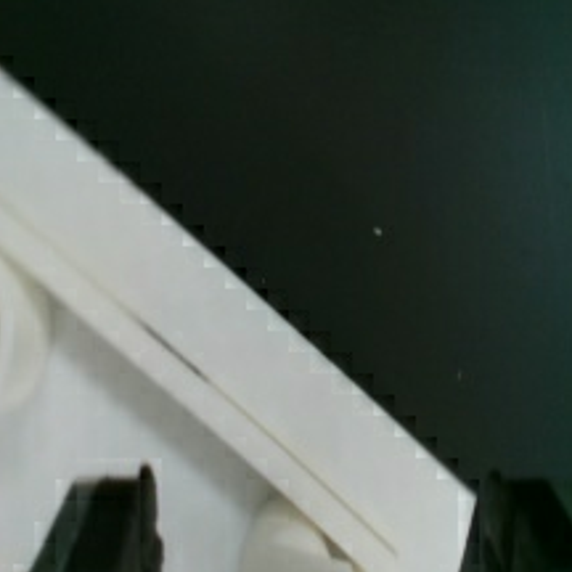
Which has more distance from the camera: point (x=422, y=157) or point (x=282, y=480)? point (x=422, y=157)
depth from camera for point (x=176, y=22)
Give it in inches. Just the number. 6.2
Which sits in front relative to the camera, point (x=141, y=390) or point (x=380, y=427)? point (x=380, y=427)
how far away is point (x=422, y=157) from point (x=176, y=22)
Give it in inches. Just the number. 3.9
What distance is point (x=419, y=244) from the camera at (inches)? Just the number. 6.4
